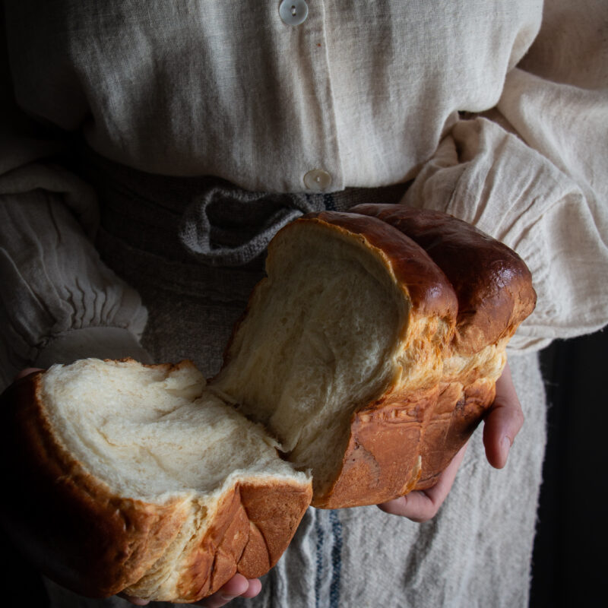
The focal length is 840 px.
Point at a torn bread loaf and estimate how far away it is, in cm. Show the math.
Pixel: (375, 346)
Endpoints: (289, 456), (471, 228)
Size in pixels = sqrt((471 - 289)**2 + (456 - 228)**2) = 292 px
Real size ~ 14.5 cm
Distance from the camera = focal length * real size / size in pixels = 840 * 14.5 / 292 = 41.7 cm
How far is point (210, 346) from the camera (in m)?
0.59
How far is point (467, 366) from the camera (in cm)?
42.6
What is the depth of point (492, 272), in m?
0.41
